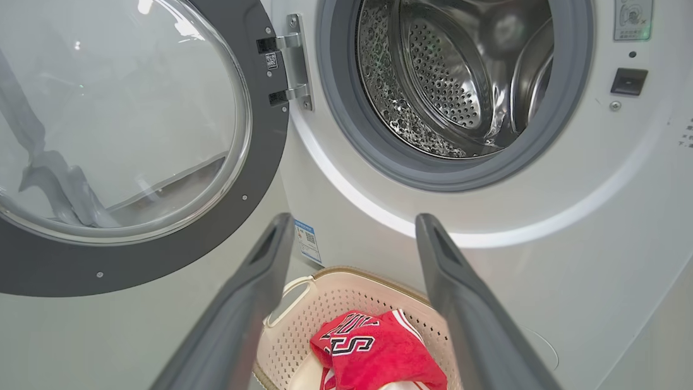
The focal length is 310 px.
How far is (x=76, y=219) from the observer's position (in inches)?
12.13

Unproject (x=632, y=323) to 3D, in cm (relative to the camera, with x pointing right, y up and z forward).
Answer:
(30.2, -13.7, 32.2)

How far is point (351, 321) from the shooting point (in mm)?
478

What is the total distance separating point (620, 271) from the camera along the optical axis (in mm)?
304

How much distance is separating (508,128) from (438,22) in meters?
0.26

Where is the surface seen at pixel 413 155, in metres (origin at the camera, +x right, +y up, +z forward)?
(0.099, 0.059, 0.464)

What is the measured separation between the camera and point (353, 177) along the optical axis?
1.652 feet

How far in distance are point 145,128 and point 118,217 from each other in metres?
0.10

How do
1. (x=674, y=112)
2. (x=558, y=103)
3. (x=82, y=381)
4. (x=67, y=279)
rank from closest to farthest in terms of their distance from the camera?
(x=674, y=112) < (x=558, y=103) < (x=67, y=279) < (x=82, y=381)

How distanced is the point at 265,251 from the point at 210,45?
1.084 feet

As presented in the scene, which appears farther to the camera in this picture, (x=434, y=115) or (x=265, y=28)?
(x=434, y=115)

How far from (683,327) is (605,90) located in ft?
1.87

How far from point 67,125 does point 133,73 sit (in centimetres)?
7.6

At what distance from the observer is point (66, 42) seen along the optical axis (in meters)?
0.25

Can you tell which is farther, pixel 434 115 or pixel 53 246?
pixel 434 115

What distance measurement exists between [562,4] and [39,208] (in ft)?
1.63

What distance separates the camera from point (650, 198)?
0.850ft

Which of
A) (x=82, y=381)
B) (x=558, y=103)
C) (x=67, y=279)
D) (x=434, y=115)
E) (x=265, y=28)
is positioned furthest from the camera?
(x=434, y=115)

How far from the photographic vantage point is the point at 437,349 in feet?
1.54

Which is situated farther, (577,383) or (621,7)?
(577,383)

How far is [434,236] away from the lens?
8.9cm

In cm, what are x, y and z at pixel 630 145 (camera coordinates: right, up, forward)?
(24.4, 4.3, 26.2)

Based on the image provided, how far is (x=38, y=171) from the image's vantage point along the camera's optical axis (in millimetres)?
273
